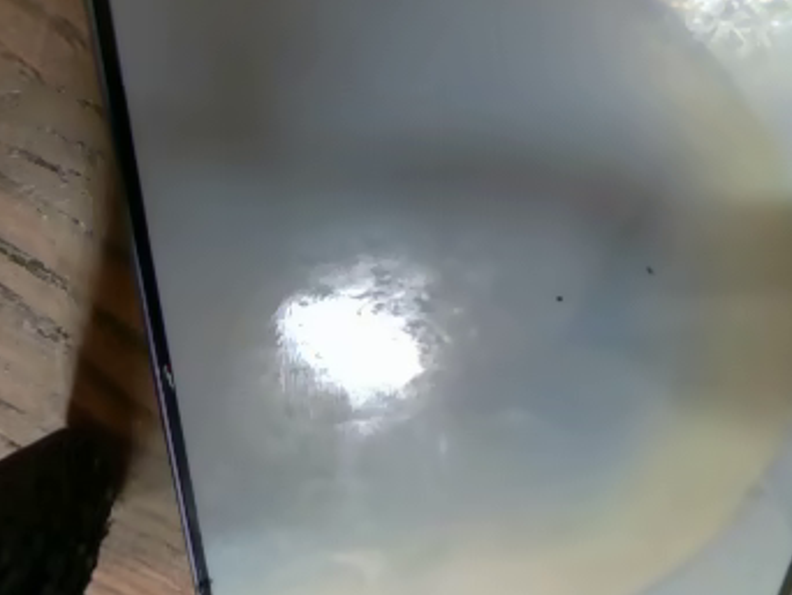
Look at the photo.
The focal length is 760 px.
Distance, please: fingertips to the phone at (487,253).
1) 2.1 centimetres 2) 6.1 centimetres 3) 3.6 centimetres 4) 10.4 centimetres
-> 3) 3.6 centimetres
